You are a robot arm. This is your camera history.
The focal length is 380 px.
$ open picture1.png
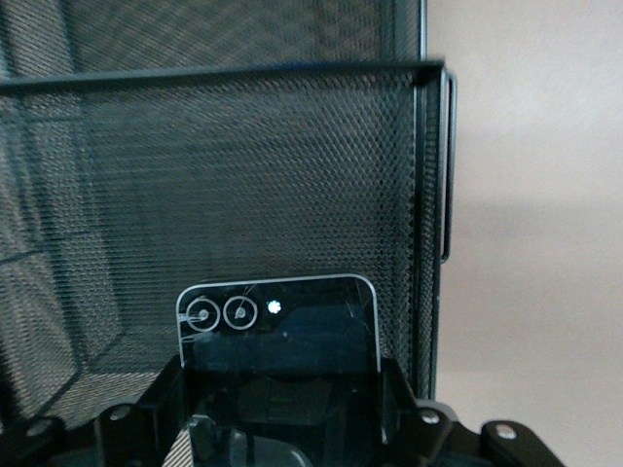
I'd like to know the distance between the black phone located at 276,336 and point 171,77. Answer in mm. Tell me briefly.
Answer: approx 109 millimetres
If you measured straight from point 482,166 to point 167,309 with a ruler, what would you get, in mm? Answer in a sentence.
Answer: I get 296 millimetres.
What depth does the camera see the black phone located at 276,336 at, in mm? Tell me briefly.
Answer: 140 millimetres or so.
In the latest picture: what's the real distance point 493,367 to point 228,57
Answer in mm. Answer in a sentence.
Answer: That's roughly 353 millimetres.
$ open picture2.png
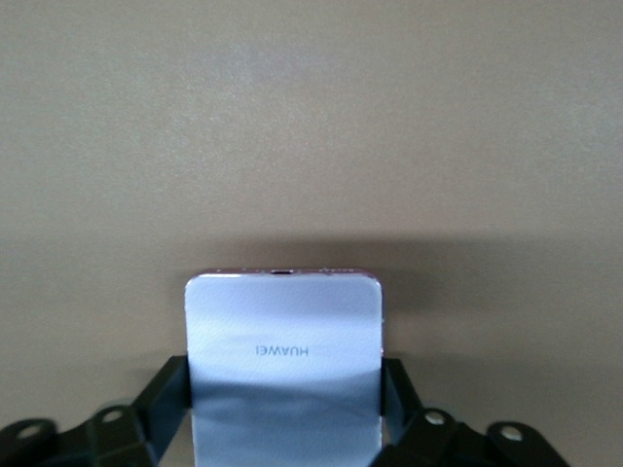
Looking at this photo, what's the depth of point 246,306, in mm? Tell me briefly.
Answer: 139 millimetres.
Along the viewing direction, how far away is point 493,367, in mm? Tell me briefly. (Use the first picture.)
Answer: Approximately 348 millimetres.
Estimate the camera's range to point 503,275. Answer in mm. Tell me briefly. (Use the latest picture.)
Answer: 157 millimetres or so.
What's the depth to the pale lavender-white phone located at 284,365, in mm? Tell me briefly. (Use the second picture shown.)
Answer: Estimated at 140 millimetres.
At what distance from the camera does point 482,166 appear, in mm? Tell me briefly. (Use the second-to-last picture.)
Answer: About 304 millimetres.
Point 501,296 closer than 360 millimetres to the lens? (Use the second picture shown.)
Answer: yep
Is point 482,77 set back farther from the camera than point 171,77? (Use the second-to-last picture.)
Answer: yep
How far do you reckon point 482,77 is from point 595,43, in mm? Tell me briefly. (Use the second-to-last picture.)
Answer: Roughly 84 millimetres in a straight line.
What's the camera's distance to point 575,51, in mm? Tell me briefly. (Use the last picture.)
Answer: 148 millimetres.
